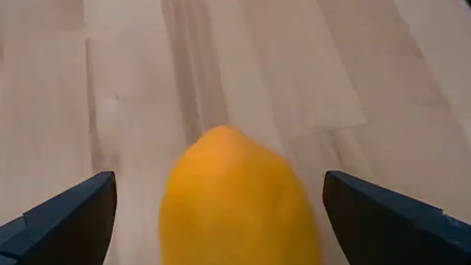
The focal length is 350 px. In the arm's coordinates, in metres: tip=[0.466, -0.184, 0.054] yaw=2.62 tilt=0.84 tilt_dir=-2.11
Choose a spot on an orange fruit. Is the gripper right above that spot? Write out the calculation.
Orange fruit: pixel (240, 221)
Where the gripper would land: (221, 193)
Gap right in the image ≈ 0.005 m
Gap up in the image ≈ -0.009 m
Image right, in the arm's axes = (cos(yaw), sin(yaw)) = (cos(2.62), sin(2.62)) = (-0.867, 0.498)
Image up, in the arm's axes = (-sin(yaw), cos(yaw)) = (-0.498, -0.867)
Move = gap right × image right + gap up × image up = 0.005 × (-0.867, 0.498) + (-0.009) × (-0.498, -0.867) = (0.000, 0.010) m
Goal = tip + move = (0.466, -0.184) + (0.000, 0.010) = (0.466, -0.174) m
Distance to move = √(0.000² + 0.010²) = 0.010 m
Lined up (within 0.02 m)? 0.010 < 0.02, so yes
